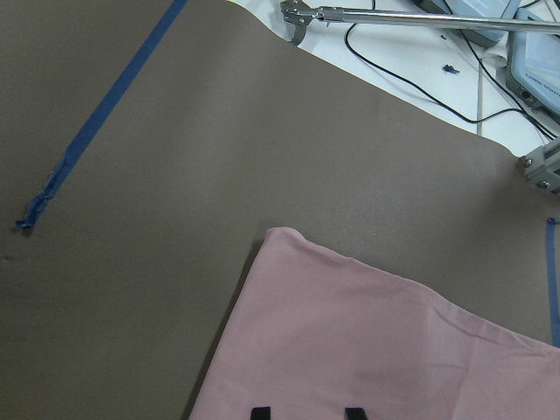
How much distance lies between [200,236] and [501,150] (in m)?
0.326

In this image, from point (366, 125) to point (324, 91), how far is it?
4.9cm

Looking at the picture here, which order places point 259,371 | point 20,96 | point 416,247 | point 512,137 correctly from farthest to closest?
point 512,137
point 416,247
point 20,96
point 259,371

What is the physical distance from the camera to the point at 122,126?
0.943ft

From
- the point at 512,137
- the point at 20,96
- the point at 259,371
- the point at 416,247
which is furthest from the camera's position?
the point at 512,137

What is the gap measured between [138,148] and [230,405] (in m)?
0.178

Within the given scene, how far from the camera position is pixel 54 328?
22.1 cm

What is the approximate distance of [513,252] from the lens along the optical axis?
363 mm

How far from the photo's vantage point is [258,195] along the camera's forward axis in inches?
11.83

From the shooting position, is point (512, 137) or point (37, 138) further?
point (512, 137)

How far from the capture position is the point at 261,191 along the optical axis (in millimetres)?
303

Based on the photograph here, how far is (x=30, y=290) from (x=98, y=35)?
0.658 ft

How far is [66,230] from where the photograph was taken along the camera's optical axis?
0.245 m

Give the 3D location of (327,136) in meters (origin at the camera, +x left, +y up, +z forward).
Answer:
(-0.041, 0.065, 0.349)

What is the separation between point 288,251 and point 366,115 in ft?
0.536

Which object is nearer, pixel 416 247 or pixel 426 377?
pixel 426 377

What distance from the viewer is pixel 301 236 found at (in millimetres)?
297

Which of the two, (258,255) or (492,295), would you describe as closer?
(258,255)

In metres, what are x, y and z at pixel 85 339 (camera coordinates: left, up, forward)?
(0.107, -0.070, 0.224)

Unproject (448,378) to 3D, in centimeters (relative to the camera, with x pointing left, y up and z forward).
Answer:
(-11.8, -11.7, 28.7)

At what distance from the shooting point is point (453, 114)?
59.6 cm

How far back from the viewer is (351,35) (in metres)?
0.595

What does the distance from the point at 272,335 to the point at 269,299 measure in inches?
0.90
